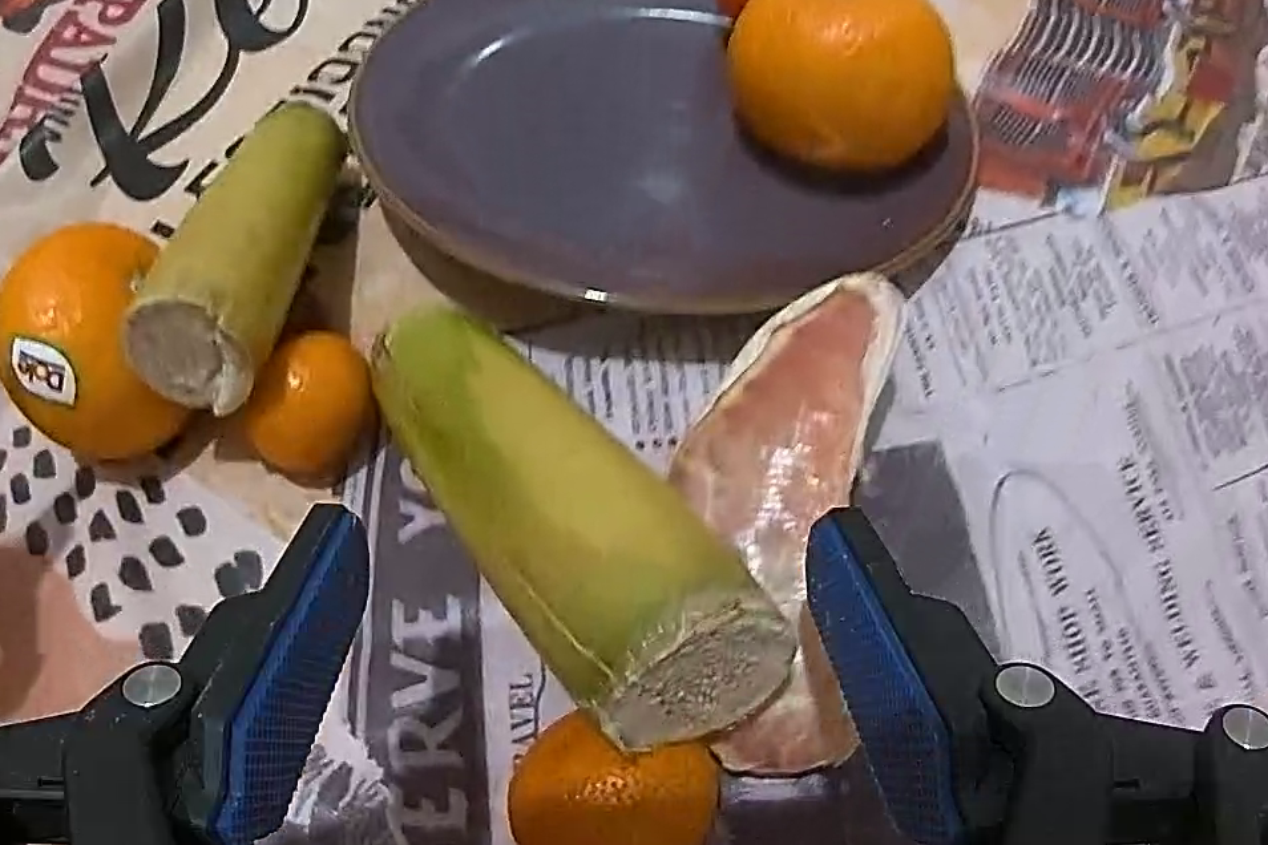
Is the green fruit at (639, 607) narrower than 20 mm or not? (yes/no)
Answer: no
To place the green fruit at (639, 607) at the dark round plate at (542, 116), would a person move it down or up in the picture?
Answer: up
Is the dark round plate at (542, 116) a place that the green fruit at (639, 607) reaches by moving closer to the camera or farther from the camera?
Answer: farther
